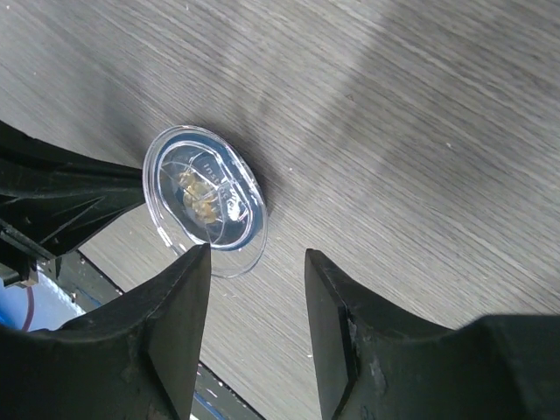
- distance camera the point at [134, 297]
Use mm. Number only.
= 92
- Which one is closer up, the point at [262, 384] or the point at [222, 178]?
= point at [222, 178]
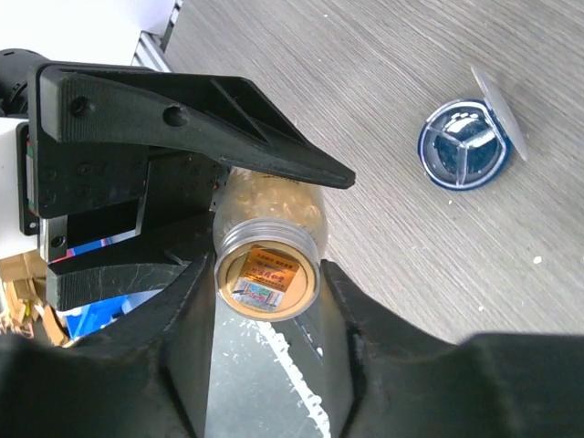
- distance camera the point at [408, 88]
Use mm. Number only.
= 370
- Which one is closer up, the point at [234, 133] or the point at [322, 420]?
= point at [234, 133]
